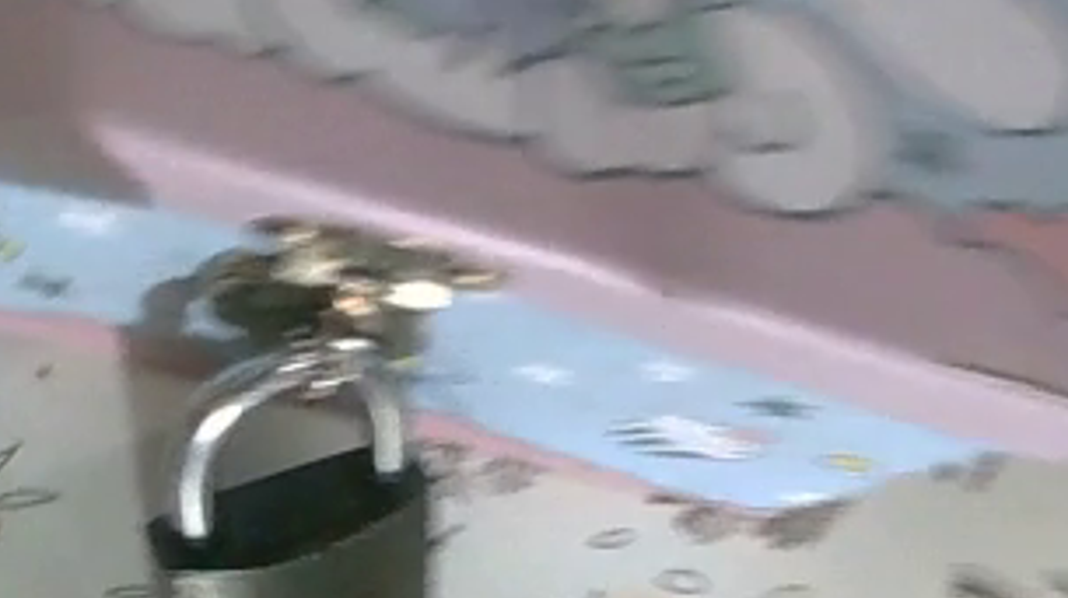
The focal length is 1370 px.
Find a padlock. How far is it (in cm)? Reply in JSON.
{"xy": [295, 575], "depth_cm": 14.3}
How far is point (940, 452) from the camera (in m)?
0.148
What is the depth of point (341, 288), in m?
0.129
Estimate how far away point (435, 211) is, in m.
0.110
